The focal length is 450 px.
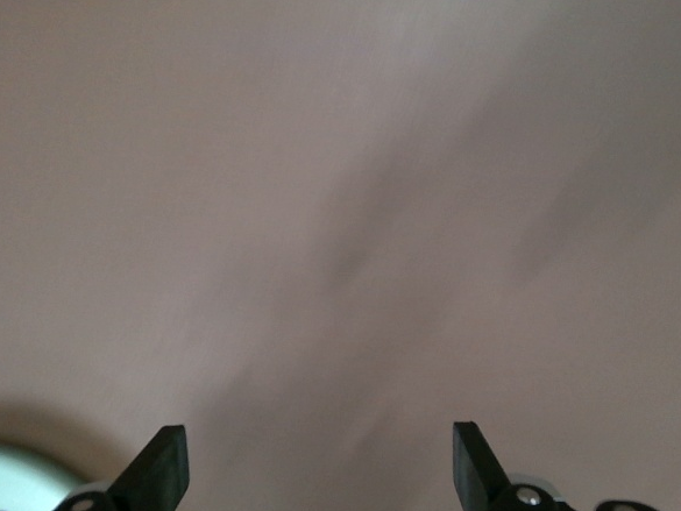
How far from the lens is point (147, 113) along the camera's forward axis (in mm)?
228

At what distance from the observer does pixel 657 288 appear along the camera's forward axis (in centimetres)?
22.9

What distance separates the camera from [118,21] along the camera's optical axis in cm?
22.1

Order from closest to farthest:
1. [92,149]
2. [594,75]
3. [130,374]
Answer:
[594,75]
[92,149]
[130,374]

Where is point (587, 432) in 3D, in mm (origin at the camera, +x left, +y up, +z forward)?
(-139, -100, 247)

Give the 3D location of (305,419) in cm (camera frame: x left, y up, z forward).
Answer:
(2.0, -9.3, 25.5)

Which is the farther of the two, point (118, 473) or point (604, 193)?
point (118, 473)

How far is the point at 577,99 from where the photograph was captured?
215 millimetres

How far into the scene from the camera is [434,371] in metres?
0.24

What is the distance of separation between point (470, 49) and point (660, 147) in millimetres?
105

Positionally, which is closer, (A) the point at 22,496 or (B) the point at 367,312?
(B) the point at 367,312

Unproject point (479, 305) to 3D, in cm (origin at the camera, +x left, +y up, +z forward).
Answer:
(-7.4, -2.7, 23.7)

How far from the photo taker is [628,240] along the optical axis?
22.6cm

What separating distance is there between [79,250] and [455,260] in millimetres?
200

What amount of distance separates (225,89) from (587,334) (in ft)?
0.74

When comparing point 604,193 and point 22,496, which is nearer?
point 604,193

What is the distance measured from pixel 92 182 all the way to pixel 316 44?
134mm

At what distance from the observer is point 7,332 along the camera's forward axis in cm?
25.5

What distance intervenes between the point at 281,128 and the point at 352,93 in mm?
39

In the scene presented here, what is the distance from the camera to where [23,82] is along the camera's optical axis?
0.23 meters

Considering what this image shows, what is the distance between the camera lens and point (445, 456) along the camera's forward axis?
0.831 feet

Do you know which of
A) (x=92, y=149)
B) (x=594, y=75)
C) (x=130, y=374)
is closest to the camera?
(x=594, y=75)

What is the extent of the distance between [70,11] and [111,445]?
0.23m
